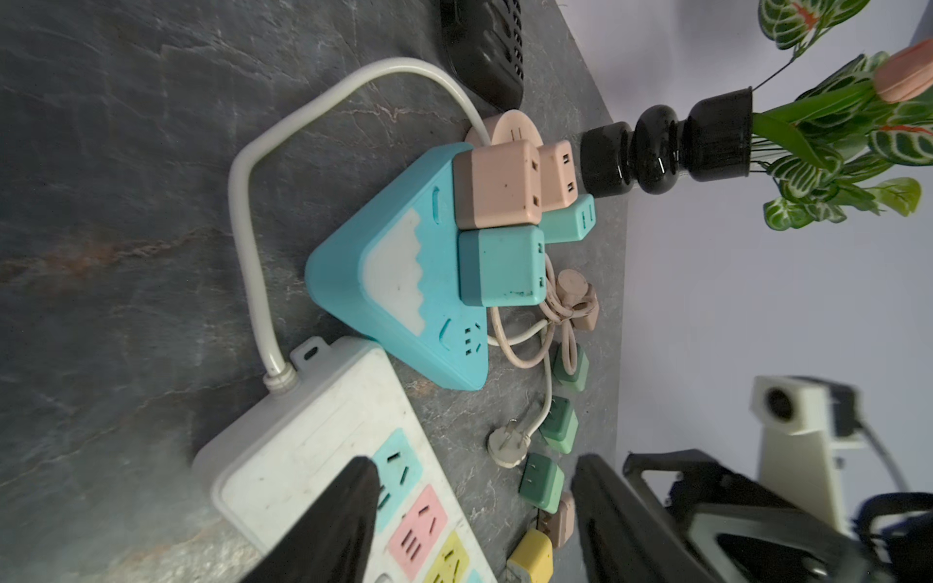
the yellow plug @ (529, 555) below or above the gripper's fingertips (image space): below
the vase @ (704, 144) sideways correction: right: 26.6 centimetres
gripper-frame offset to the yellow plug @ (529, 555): right: 5.6 centimetres, down: 26.0 centimetres, forward: 10.4 centimetres
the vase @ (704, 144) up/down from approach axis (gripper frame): up: 5.6 centimetres
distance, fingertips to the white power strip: 7.9 centimetres
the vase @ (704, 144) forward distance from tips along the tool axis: 33.7 centimetres
